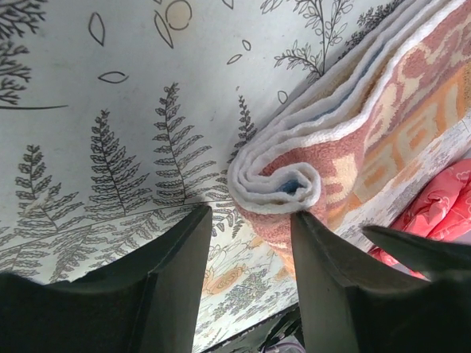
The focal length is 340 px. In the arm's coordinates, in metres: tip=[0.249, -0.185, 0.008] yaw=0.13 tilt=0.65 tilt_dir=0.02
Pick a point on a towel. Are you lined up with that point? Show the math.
Towel: at (460, 38)
Where the gripper would land if lowered straight down: (248, 210)
Offset right in the image ≈ 0.127 m
Offset up in the image ≈ 0.037 m
Image right, in the arm's axes = (cos(yaw), sin(yaw)) = (cos(0.13), sin(0.13)) = (0.992, 0.130)
Image up, in the arm's axes = (-sin(yaw), cos(yaw)) = (-0.130, 0.992)
Move = offset right × image right + offset up × image up = 0.127 × (0.992, 0.130) + 0.037 × (-0.130, 0.992) = (0.121, 0.053) m
Target = tip + move = (0.249, -0.185) + (0.121, 0.053) = (0.370, -0.132) m
Distance to move = √(0.121² + 0.053²) = 0.132 m
Lined up (within 0.02 m)? 0.132 ≥ 0.02, so no
